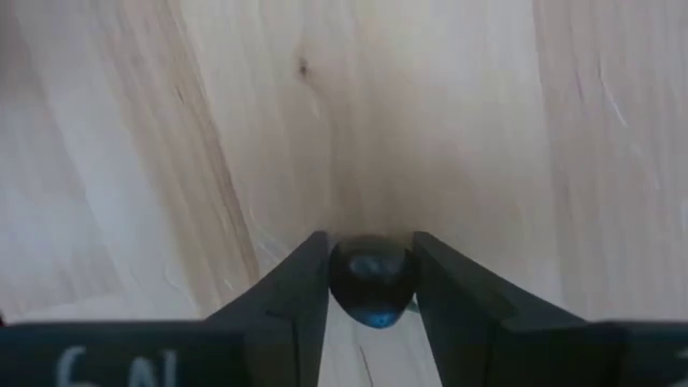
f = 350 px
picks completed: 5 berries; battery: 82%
What's the difference between how far the surface at (x=213, y=158) is and how far the surface at (x=481, y=287) is from the camera, in cm? Roughly is fine.
4

Measure the straight-line distance from the small dark berry at (x=371, y=282) to the surface at (x=481, y=287). In cm, please. Roughly is fine.
3

What's the distance to the small dark berry at (x=371, y=282) from the camera position, in cm? Roughly is fine.
9

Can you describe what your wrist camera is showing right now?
A small, round, shiny dark object, possibly a berry, sits between the tips of two black gripper fingers. Below is a pale wooden surface with visible grain, a small knot and a few light scratches. The image is a little blurry, and part of some white lettering shows on the gripper at the lower left.

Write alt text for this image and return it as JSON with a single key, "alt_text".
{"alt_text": "Two black gripper fingers on either side of a small, shiny dark round object above a pale wooden surface."}

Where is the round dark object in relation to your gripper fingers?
It is between the tips of the two fingers.

Please tell me the depth of the surface at (x=325, y=160) as seen from the camera. In cm, please. Roughly is fine.
11

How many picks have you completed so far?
I have completed 5 berry picks so far.

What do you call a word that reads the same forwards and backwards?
A palindrome.

